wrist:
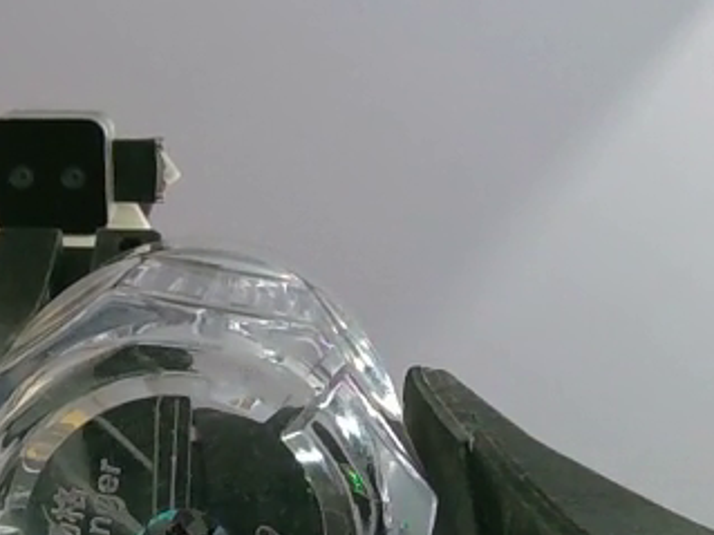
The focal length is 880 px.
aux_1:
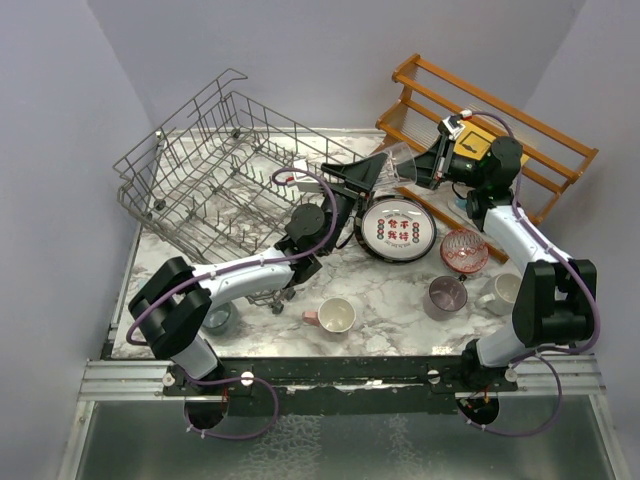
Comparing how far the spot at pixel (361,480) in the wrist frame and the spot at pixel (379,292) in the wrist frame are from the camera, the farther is the spot at pixel (379,292) in the wrist frame.
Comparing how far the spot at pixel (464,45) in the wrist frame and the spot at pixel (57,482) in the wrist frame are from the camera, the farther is the spot at pixel (464,45) in the wrist frame.
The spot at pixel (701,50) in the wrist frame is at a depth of 80.3 cm.
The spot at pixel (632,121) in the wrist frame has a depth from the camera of 77.2 cm.
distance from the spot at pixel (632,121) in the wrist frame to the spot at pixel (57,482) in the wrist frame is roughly 72.5 cm
